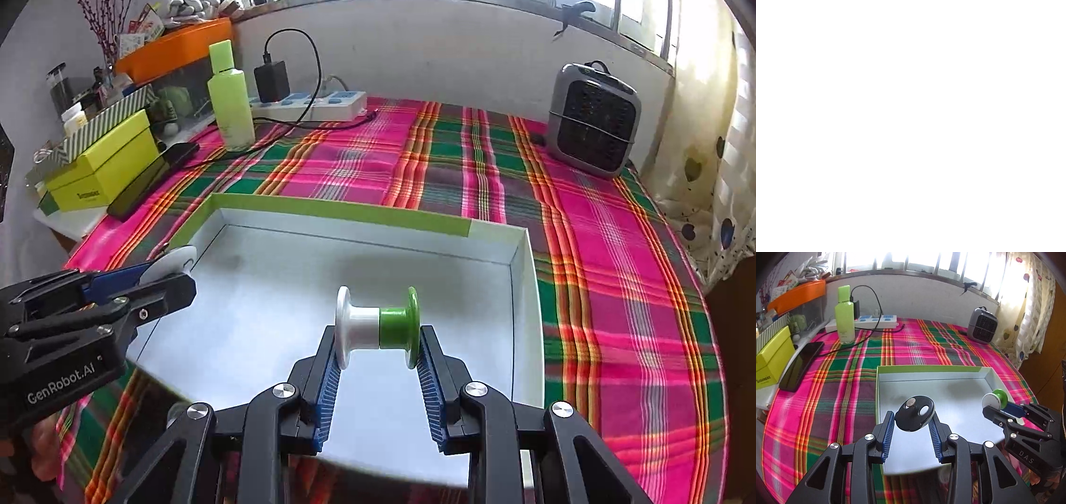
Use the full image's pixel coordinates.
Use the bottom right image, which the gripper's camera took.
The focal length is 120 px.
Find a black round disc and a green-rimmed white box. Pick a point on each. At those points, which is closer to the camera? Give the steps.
Black round disc: pixel (914, 416), depth ~ 10.2 cm
Green-rimmed white box: pixel (930, 368), depth ~ 19.8 cm
Depths: 10.2 < 19.8
Answer: black round disc
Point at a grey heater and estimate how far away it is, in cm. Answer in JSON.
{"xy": [982, 326], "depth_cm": 34.2}
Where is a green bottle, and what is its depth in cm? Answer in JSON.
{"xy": [845, 316], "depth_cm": 21.6}
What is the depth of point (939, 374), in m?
0.211
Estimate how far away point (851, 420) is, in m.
0.147
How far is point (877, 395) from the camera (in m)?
0.150
